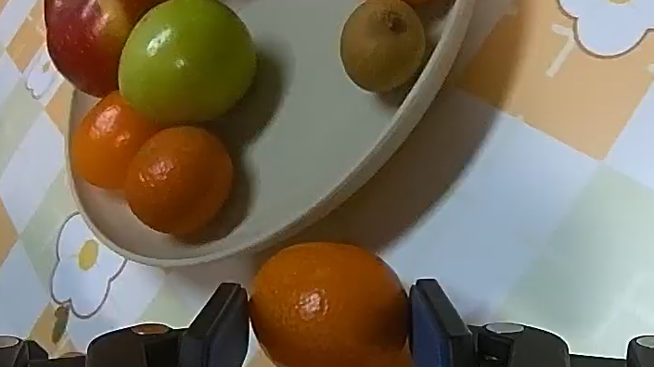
- Work out which of the orange at column 331, row 319 and the beige plate is closer to the camera.
A. the orange
B. the beige plate
- A
- Does the mandarin at column 182, row 172 fit in 19 millimeters of space side to side?
A. Yes
B. No
- B
- Checking: how far is the small brown fruit at column 383, row 43 from my camera right now?
A. 109 millimeters
B. 199 millimeters
- B
- how far between the orange at column 331, row 319 and the mandarin at column 182, row 172
A. 106 millimeters
B. 221 millimeters
C. 51 millimeters
- A
